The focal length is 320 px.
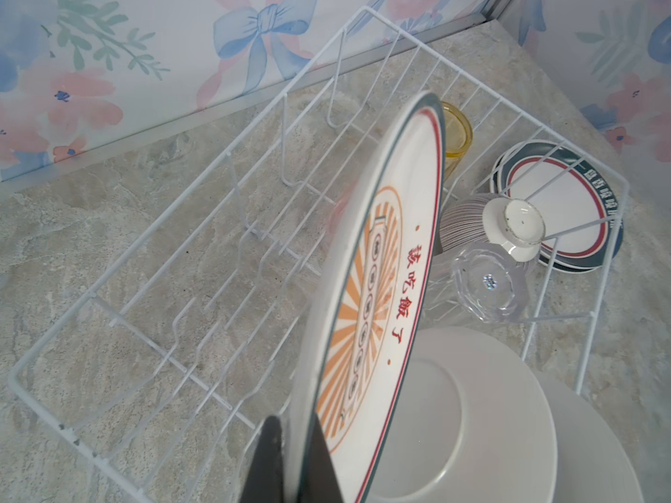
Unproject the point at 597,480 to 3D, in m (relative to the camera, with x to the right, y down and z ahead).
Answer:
(0.149, 0.125, 0.213)

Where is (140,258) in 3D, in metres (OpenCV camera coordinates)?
(-0.205, 0.007, 0.304)

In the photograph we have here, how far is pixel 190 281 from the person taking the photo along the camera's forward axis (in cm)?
31.3

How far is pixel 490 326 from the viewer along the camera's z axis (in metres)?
0.280

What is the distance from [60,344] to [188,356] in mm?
117

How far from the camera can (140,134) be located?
1.174 feet

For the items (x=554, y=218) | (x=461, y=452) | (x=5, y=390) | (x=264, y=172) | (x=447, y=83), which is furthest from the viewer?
(x=447, y=83)

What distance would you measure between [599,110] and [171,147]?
720 mm

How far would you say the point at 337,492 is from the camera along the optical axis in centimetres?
6.7

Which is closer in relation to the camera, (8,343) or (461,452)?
(461,452)

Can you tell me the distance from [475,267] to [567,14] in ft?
1.893

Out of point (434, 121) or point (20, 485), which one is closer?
point (434, 121)

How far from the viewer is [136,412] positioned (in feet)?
0.858

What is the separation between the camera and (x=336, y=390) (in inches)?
5.28

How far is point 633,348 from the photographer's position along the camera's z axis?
1.527 ft

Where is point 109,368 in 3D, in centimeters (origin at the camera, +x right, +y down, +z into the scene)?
(-21.0, 10.2, 26.5)

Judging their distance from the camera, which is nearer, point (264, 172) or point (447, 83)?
point (264, 172)

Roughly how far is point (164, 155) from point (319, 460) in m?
0.373

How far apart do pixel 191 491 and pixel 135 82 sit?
0.384 metres

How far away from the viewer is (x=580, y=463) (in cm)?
22.1

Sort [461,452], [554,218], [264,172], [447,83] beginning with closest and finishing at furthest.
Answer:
[461,452]
[264,172]
[554,218]
[447,83]

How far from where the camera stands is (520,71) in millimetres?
605

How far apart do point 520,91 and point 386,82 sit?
24.1cm
